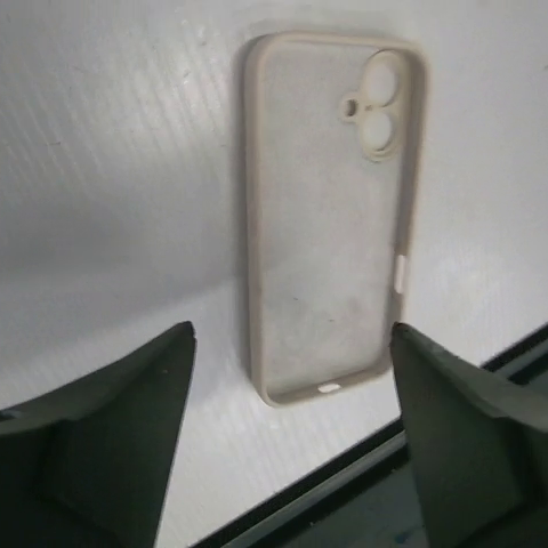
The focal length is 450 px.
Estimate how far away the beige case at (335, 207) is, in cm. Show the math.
Physical span ~ 15.5 cm
Opposite edges: (335, 35), (335, 391)
Span in the image = 391 - 35 = 356 px
Distance from the camera = focal length * physical span / span in the image = 450 * 15.5 / 356 = 19.6 cm
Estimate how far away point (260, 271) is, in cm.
18.1
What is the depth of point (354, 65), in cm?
16.8
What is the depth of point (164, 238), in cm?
16.0
